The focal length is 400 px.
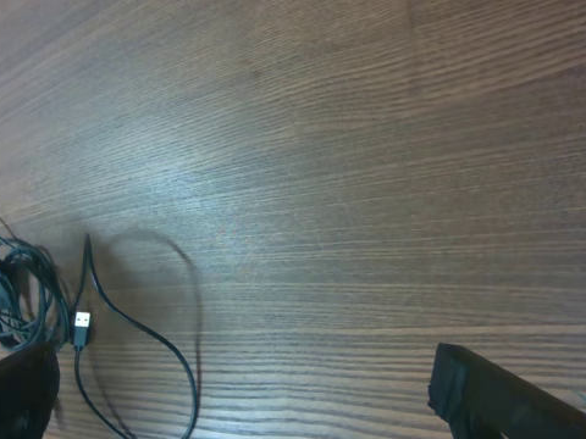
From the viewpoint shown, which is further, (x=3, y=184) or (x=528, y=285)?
(x=3, y=184)

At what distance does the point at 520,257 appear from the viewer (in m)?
0.211

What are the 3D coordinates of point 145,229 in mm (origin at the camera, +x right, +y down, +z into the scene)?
(-118, 8, 307)

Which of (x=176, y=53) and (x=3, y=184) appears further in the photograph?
(x=3, y=184)

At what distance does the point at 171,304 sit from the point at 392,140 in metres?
0.199

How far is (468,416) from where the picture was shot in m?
0.088

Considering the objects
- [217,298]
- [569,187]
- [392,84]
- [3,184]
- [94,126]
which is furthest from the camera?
[3,184]

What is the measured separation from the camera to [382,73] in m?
0.232

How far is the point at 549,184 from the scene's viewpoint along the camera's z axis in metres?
0.205

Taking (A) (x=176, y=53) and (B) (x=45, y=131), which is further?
(B) (x=45, y=131)

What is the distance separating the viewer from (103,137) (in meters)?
0.321

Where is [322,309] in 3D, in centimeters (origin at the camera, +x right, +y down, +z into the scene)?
(1.8, 5.6, 25.2)

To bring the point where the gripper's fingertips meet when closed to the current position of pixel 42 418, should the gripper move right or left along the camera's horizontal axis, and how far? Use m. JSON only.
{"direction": "left", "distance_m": 0.045}

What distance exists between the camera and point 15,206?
37.4 cm

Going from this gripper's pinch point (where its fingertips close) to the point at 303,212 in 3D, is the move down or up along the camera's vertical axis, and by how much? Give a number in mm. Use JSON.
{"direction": "up", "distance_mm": 39}

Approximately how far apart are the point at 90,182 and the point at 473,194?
293 millimetres

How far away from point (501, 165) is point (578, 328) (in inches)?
3.39

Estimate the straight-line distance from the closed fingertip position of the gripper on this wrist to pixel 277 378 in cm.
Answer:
18.7

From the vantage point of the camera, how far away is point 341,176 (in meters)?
0.244

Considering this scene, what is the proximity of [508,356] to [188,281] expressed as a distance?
20.5 centimetres

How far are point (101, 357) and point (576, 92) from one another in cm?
37.6

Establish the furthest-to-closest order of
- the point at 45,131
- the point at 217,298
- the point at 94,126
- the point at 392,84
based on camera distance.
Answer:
the point at 45,131 > the point at 94,126 > the point at 217,298 > the point at 392,84

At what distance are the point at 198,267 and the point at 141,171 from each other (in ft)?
0.302

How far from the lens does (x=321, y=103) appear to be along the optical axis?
9.72 inches

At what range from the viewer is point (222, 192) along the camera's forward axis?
0.908 feet

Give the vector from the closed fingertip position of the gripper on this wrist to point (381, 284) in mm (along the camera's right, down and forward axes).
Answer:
(61, 3, 143)

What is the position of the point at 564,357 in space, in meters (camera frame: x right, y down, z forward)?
(0.131, 0.067, 0.206)
